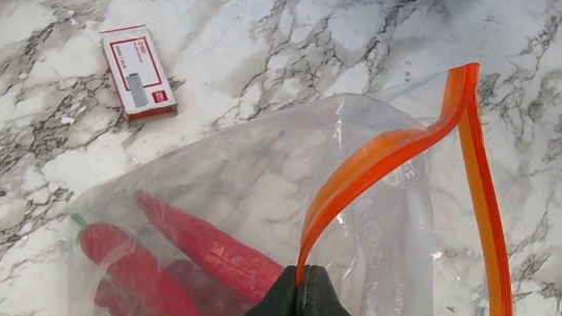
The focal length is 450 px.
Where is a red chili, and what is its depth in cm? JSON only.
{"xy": [137, 273], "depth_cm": 28.9}
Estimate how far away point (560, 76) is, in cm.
47.4
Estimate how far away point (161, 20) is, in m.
0.371
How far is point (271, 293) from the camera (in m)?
0.118
